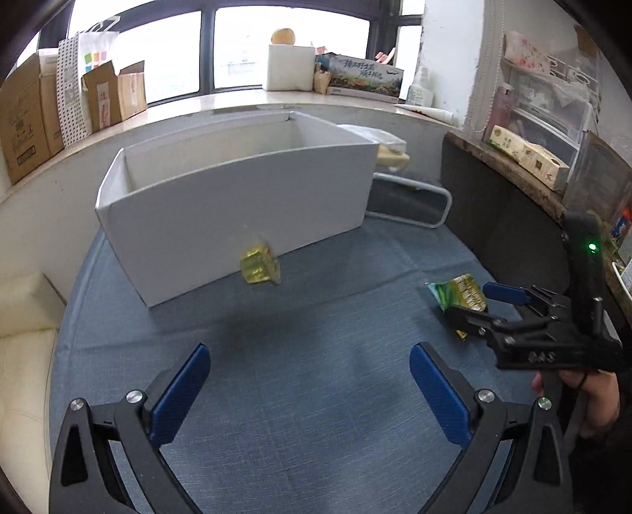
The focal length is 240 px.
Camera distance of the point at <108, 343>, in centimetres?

17.1 centimetres.

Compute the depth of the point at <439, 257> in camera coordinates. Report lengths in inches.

11.6 inches.

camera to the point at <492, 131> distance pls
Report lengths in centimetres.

49.6 centimetres.

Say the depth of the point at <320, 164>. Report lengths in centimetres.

21.4 centimetres.

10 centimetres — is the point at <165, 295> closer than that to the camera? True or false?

False.

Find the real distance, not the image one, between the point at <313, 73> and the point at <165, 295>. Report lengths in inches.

32.5 inches.

